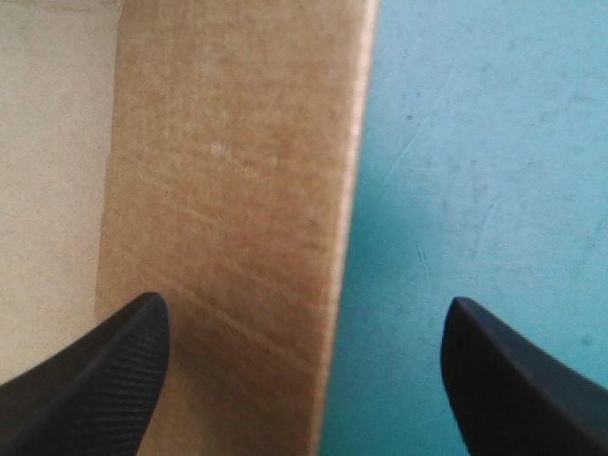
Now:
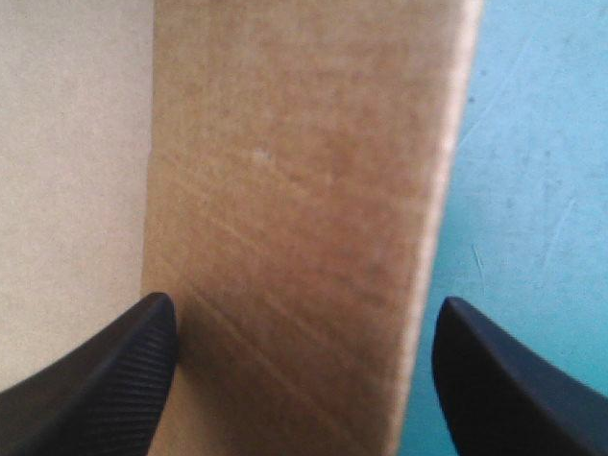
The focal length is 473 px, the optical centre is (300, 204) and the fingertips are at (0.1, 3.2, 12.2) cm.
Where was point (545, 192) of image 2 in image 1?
[473, 194]
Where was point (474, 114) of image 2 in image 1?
[412, 129]
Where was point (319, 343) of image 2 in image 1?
[270, 288]
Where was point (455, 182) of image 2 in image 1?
[399, 186]
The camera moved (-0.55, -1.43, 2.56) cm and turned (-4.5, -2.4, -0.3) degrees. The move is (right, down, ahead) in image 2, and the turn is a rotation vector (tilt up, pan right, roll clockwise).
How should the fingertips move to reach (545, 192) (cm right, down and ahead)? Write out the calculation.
Same point in image 1: (473, 194)
Lens distortion: small
Corrected for the turn = (473, 194) rotated by (4.5, 2.4, 0.3) degrees = (497, 157)
Disparity in x = 497 − 545 = -48 px
Pixels from centre = 497 − 300 = 197 px
Depth = (focal length × move right − pixels from centre × move ahead) / disparity = (473 × (-0.55) − 197 × 2.56) / (-48) = (-260.15 − 504.32) / (-48) = -764.47 / (-48) = 15.9 cm
Right of the camera = (x − centre x) × depth / focal length = (545 − 300) × 15.9 / 473 = 8.2 cm
Down from the camera = (y − centre y) × depth / focal length = (192 − 204) × 15.9 / 473 = -0.4 cm
From the fingertips = (right, down, depth) − fingertips = (8.2, -0.4, 15.9) − (0.1, 3.2, 12.2) = (8.1, -3.6, 3.7) cm
Would the fingertips close on that exact spot? no
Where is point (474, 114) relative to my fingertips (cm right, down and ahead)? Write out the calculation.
Same point in image 1: (412, 129)
Lens distortion: small
Corrected for the turn = (412, 129) rotated by (4.5, 2.4, 0.3) degrees = (436, 90)
Disparity in x = 436 − 474 = -38 px
Pixels from centre = 436 − 300 = 136 px
Depth = (focal length × move right − pixels from centre × move ahead) / disparity = (473 × (-0.55) − 136 × 2.56) / (-38) = (-260.15 − 348.16) / (-38) = -608.31 / (-38) = 16.0 cm
Right of the camera = (x − centre x) × depth / focal length = (474 − 300) × 16.0 / 473 = 5.9 cm
Down from the camera = (y − centre y) × depth / focal length = (114 − 204) × 16.0 / 473 = -3.0 cm
From the fingertips = (right, down, depth) − fingertips = (5.9, -3.0, 16.0) − (0.1, 3.2, 12.2) = (5.8, -6.2, 3.8) cm
Would the fingertips close on that exact spot? no
